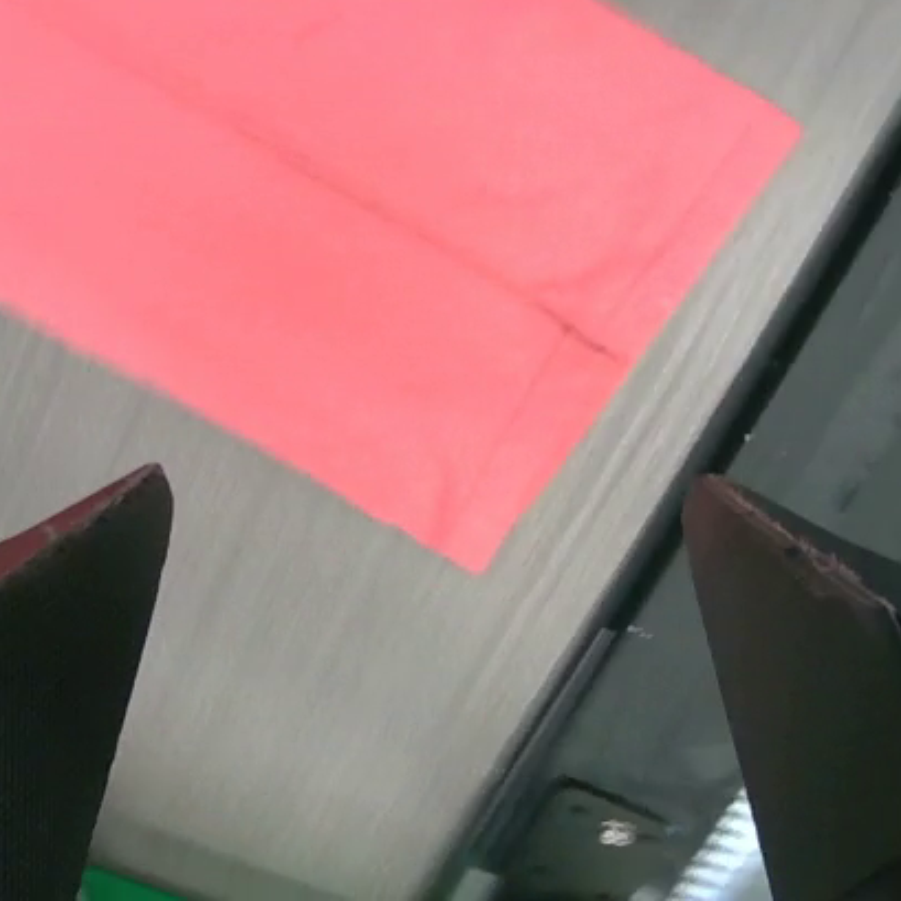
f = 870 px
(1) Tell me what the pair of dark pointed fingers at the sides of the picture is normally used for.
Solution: They are used for grasping and holding objects.
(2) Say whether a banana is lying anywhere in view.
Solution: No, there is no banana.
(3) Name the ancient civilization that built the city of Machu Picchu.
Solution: The Inca civilization built Machu Picchu.
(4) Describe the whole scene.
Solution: A flat piece of pink fabric with a seam and a stitched edge lies on a grey surface. Two dark, pointed gripper fingers reach in from the left and right. A dark edge runs diagonally along the right of the surface, and a bit of green shows at the bottom left.
(5) After going 3 inches forward, am I still short of the point at (617,318)?
Solution: Yes
